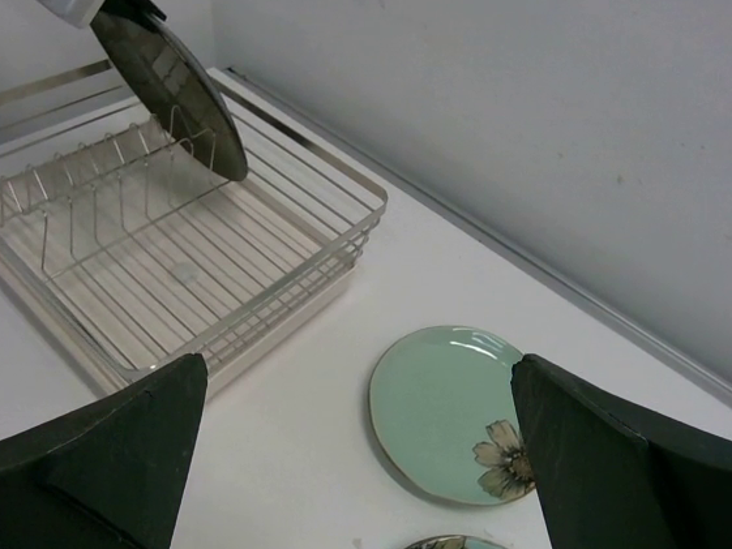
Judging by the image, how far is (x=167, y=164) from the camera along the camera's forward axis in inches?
26.79

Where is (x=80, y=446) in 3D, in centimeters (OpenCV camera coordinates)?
(-4.7, 2.8, 8.3)

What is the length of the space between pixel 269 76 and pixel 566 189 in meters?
0.57

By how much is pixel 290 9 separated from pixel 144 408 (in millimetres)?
848

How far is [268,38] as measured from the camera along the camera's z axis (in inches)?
34.90

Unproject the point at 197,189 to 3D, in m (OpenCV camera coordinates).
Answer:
(-0.216, -0.109, 0.663)

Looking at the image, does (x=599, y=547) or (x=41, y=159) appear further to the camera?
(x=41, y=159)

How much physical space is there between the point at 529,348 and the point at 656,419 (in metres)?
0.53

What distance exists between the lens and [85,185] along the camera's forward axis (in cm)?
63.0

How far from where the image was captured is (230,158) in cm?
59.3

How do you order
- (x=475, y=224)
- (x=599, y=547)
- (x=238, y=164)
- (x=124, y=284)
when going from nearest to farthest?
(x=599, y=547) < (x=124, y=284) < (x=238, y=164) < (x=475, y=224)

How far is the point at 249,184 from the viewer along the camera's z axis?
0.67 m

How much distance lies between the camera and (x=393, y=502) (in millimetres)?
459

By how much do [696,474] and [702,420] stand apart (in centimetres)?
61.8

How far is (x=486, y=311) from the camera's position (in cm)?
62.6

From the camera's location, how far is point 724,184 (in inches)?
21.26

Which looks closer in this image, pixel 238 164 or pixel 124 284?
pixel 124 284

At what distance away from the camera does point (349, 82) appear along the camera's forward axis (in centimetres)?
81.5

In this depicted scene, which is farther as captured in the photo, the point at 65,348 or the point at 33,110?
the point at 33,110

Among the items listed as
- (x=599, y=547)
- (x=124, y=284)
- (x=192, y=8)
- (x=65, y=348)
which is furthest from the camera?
(x=192, y=8)

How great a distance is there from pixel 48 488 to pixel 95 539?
0.02 metres

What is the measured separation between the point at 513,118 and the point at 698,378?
0.40 metres

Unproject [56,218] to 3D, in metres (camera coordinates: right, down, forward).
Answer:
(-0.360, -0.065, 0.596)
